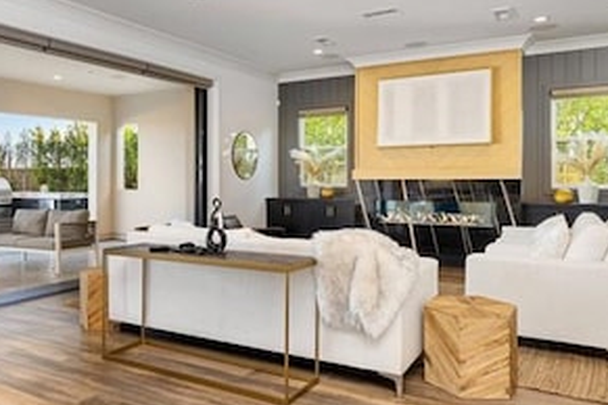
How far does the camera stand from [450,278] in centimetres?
688

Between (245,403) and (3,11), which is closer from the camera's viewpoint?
(245,403)

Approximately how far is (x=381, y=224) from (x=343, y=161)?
4.16 feet

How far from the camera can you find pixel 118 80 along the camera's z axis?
9066 millimetres

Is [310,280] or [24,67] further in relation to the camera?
[24,67]

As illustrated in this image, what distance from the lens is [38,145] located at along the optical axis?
11623 millimetres

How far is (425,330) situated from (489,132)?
4.43 meters

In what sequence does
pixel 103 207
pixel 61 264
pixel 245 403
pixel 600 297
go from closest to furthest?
pixel 245 403 → pixel 600 297 → pixel 61 264 → pixel 103 207

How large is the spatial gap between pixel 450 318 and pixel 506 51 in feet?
16.2

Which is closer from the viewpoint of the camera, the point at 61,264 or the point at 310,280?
the point at 310,280

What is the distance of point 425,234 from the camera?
8.10m

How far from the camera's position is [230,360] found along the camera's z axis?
3733 millimetres

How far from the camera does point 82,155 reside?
38.4 ft

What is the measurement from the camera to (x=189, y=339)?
4.13 m

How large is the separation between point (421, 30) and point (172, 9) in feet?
9.46

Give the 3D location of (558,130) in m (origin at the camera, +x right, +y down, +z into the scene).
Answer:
(3.15, -0.93, 7.73)

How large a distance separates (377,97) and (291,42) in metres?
1.52

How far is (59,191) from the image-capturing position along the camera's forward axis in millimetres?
11768

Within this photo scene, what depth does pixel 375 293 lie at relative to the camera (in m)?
3.22

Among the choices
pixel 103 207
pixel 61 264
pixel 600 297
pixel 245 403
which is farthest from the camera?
pixel 103 207

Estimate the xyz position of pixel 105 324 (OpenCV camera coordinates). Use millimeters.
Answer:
(-1393, 849, 3788)

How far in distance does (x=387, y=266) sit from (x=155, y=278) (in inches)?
68.7

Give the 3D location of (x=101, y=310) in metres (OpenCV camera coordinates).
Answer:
(-1.58, 0.83, 4.21)
